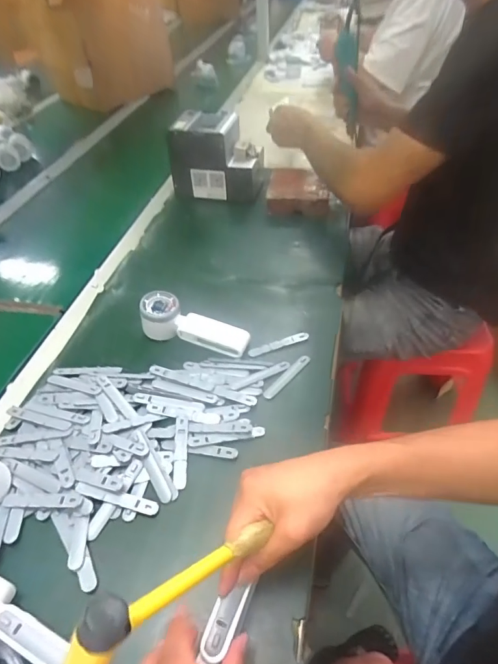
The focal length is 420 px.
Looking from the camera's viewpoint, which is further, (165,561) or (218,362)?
(218,362)

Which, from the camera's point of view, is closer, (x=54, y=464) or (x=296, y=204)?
(x=54, y=464)

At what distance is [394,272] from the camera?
97.5cm

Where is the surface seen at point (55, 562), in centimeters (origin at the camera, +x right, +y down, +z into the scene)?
(-20.7, 24.8, 43.3)

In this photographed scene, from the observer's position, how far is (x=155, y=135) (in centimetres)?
148.9

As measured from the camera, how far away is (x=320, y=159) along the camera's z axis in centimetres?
80.2

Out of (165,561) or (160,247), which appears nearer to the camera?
(165,561)

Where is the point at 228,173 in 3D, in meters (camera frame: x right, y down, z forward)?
(-0.044, -0.340, 0.939)

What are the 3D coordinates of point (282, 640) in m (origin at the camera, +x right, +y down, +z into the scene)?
(0.030, 0.277, 0.357)

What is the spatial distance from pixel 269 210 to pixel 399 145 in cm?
30.4

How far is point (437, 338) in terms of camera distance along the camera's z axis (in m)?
0.916

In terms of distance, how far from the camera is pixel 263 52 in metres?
1.927

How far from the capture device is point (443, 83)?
661 millimetres

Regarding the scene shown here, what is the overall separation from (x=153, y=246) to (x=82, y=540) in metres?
0.588

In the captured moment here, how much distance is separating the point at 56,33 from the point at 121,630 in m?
1.672

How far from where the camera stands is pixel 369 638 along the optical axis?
2.562 feet

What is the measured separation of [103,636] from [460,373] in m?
0.992

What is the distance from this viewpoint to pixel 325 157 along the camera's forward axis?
790 millimetres

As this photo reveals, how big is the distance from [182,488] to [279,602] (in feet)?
0.513

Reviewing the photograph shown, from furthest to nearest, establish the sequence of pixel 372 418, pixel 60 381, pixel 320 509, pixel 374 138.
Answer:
pixel 374 138 → pixel 372 418 → pixel 60 381 → pixel 320 509

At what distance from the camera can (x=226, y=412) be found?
21.04 inches

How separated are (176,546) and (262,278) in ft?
1.495

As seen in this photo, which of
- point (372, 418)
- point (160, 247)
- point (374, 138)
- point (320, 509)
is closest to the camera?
point (320, 509)
